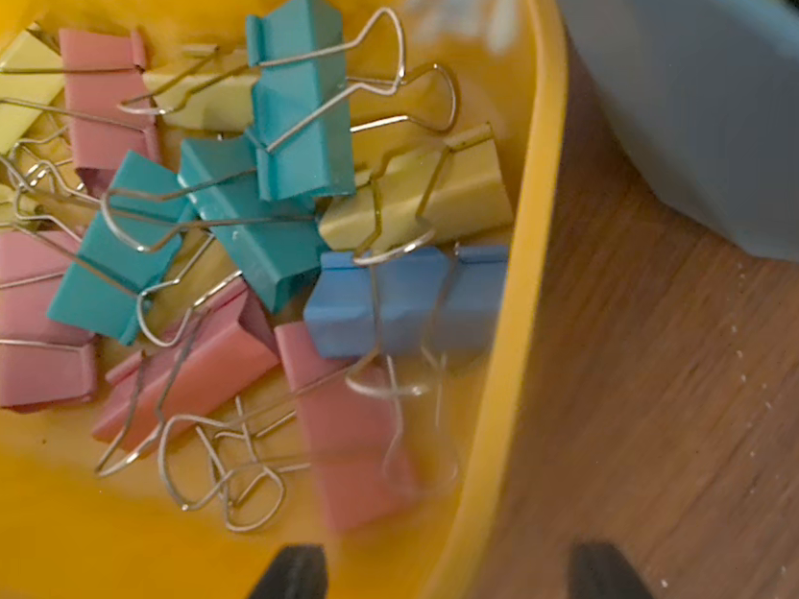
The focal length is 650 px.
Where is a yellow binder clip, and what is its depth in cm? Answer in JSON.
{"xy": [430, 198], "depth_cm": 16.6}
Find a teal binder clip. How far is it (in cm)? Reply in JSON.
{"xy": [270, 238], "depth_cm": 17.1}
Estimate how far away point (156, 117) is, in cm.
20.7
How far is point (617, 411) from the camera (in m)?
0.165
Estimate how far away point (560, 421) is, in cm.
16.8
